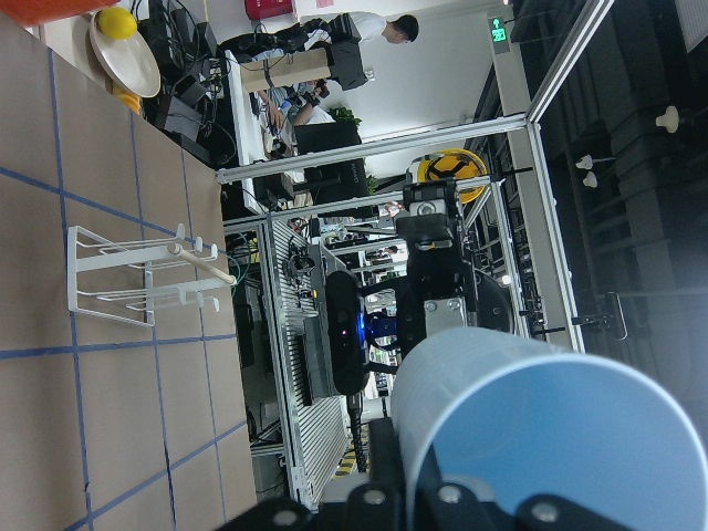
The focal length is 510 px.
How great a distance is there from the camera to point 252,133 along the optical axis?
91.79 inches

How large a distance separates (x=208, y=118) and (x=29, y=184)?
2.584 ft

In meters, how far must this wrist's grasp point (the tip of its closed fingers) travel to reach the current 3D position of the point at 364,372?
0.203

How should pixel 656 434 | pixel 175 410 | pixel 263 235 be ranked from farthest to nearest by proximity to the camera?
pixel 263 235 > pixel 175 410 > pixel 656 434

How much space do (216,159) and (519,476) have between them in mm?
1435

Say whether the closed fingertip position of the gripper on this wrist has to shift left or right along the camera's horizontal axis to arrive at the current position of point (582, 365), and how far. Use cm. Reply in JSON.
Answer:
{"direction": "right", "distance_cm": 5.6}

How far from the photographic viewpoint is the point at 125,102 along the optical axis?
3.693 ft

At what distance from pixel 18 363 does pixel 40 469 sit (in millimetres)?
140

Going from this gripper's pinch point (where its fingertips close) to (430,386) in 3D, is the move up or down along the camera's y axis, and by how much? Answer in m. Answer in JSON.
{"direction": "up", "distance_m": 0.023}

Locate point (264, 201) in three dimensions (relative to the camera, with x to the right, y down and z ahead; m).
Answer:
(-0.400, -0.284, 2.221)

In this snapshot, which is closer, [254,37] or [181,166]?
[181,166]

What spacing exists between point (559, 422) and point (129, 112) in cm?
108.0

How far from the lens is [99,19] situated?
1.069 meters

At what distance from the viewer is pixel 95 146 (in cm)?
90.1

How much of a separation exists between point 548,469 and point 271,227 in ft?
6.518

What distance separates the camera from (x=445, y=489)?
0.375ft

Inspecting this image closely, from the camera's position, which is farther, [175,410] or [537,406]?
[175,410]

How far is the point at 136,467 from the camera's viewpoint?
2.856 ft

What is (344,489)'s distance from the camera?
0.425 ft

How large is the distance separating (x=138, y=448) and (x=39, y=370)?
27.2 cm

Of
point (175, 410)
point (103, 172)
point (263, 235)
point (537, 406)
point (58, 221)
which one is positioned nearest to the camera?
point (537, 406)

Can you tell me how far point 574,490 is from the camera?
0.168 meters

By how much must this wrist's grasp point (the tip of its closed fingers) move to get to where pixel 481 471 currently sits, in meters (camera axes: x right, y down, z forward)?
(0.035, 0.020, 0.035)

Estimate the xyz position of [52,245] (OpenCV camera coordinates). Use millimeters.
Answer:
(-444, -33, 747)

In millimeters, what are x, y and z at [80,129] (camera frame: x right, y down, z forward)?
(-465, -231, 860)

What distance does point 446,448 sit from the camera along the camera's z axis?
19.8cm

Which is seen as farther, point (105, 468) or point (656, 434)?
point (105, 468)
